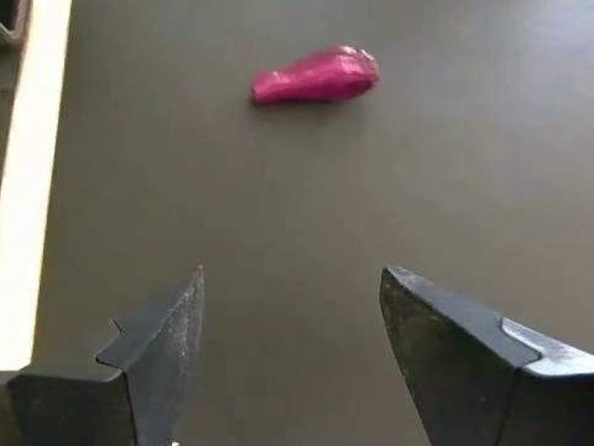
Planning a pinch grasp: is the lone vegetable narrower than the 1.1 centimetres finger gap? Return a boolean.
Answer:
false
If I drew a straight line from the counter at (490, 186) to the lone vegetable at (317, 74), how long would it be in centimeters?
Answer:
10.6 centimetres
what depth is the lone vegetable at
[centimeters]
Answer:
19.0 centimetres
